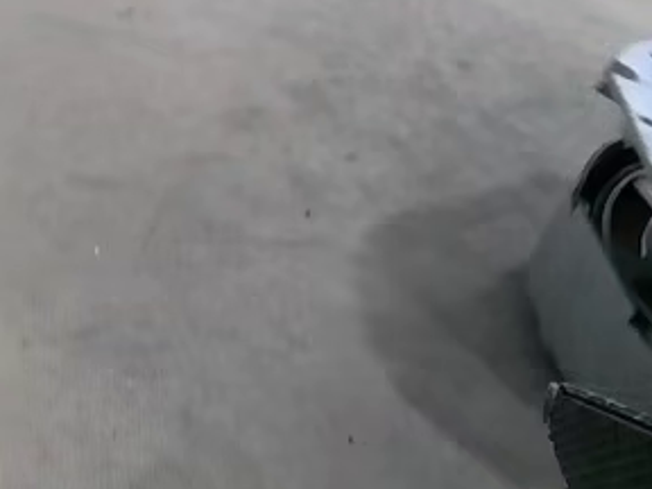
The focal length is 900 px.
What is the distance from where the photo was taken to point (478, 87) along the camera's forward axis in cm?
28.0

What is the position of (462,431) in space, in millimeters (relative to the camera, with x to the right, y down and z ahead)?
(24, 34, 163)

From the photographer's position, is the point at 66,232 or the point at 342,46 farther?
the point at 342,46

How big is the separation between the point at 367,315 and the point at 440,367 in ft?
0.06

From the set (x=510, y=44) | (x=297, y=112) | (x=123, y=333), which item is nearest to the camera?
(x=123, y=333)

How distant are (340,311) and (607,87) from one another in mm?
72

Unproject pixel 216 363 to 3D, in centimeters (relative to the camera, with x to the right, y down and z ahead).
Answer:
(-1.9, 2.1, 15.5)

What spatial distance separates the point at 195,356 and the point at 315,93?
0.11 metres

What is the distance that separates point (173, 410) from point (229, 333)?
2.2cm

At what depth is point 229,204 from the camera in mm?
194

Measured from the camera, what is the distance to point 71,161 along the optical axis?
0.19m

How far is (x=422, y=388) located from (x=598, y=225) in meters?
0.05

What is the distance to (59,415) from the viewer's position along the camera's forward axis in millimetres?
136

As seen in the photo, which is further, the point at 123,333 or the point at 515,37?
the point at 515,37

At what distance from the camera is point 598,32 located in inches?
13.68

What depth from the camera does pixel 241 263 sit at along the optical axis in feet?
0.59

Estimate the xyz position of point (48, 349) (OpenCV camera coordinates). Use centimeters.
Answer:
(-4.7, 1.8, 14.6)

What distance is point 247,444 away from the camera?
144mm

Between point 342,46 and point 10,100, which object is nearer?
point 10,100

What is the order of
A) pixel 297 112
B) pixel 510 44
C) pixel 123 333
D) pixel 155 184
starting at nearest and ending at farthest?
pixel 123 333 → pixel 155 184 → pixel 297 112 → pixel 510 44

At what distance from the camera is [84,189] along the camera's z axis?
0.18 metres

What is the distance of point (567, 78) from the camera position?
30.6 cm

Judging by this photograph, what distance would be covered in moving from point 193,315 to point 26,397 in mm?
37
